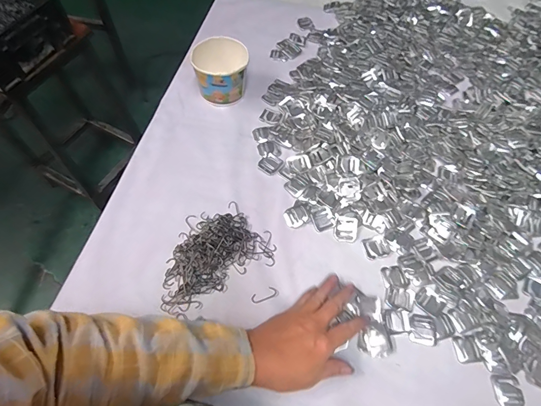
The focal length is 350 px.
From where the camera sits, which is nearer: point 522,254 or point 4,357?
point 4,357

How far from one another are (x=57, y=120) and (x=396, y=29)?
1.476 m

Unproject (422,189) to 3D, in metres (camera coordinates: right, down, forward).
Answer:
(0.234, -0.021, 0.535)

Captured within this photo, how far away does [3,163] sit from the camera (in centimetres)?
128.8

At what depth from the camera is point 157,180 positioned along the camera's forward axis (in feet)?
1.720

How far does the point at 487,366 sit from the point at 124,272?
1.515 feet

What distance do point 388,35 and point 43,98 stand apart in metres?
1.392

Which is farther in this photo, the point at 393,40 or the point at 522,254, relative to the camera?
the point at 393,40

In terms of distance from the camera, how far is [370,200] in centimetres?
50.6

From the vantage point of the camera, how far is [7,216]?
4.344ft

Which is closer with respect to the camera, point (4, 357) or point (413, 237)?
point (4, 357)

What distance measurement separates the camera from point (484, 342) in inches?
16.63

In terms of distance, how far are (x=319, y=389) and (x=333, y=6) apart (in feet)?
2.395

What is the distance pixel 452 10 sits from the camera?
742 millimetres

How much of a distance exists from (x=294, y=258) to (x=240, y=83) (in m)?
0.299

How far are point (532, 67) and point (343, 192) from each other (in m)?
0.493

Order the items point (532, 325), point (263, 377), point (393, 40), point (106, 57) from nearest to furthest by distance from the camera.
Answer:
1. point (263, 377)
2. point (532, 325)
3. point (393, 40)
4. point (106, 57)

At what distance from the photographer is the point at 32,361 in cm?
25.2

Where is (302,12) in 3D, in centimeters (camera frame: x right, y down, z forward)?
(6.7, -40.4, 73.6)

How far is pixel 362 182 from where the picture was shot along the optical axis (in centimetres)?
51.4

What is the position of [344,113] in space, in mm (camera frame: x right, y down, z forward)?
(118, -144, 556)

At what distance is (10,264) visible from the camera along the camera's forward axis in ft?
4.333

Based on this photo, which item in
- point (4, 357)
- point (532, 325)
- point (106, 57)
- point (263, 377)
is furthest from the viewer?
point (106, 57)
